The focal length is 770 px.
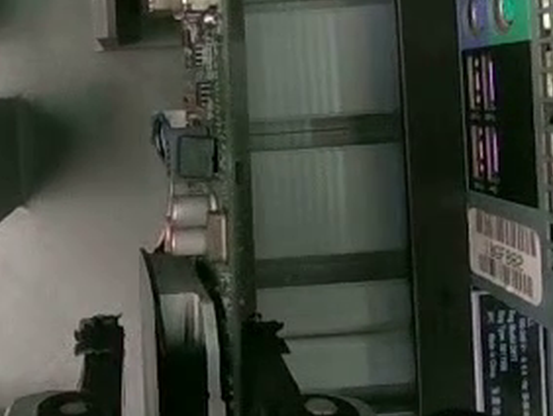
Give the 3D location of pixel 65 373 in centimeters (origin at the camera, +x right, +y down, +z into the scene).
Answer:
(-5.9, 4.7, 21.7)

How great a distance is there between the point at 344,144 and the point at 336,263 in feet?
0.11

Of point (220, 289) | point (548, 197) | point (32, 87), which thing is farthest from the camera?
point (32, 87)

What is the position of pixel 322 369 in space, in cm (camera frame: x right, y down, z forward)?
(1.2, 4.6, 23.4)

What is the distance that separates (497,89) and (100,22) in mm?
95

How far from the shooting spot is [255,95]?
0.22 meters

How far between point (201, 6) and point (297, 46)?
79 millimetres

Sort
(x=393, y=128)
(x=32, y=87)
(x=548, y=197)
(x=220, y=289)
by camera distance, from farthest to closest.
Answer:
(x=393, y=128)
(x=32, y=87)
(x=548, y=197)
(x=220, y=289)

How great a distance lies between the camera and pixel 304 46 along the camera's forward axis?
0.22 metres

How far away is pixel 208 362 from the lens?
5.62 inches

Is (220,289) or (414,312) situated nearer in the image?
(220,289)

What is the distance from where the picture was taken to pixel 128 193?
0.701ft

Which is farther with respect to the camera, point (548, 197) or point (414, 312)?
point (414, 312)

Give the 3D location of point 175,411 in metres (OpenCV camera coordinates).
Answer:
(-0.019, 0.036, 0.143)

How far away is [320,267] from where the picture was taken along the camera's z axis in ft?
0.75

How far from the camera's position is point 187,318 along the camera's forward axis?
14.3 cm

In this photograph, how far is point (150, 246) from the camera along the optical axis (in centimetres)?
21.6

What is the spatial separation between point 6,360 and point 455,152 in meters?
0.14

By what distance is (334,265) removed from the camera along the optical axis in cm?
23.0

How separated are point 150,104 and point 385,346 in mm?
97

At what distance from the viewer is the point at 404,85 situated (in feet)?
0.69

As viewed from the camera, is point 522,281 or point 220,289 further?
point 522,281

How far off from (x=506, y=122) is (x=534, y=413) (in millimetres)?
84
